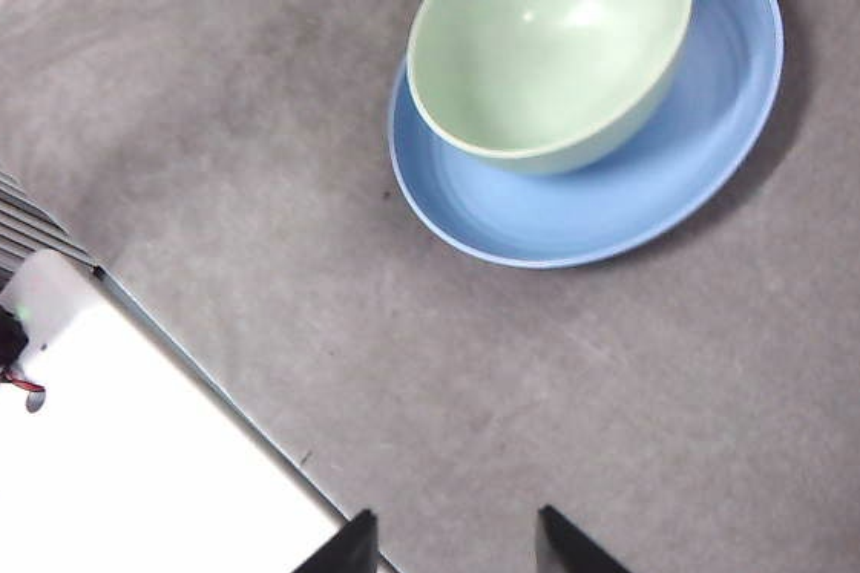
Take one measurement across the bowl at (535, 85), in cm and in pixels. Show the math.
Physical size ≈ 12.7 cm
Opposite edges: (410, 87), (669, 87)
Size in the image = 669 - 410 = 259 px
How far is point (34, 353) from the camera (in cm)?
48.7
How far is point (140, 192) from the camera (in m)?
0.49
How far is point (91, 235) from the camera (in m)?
0.50
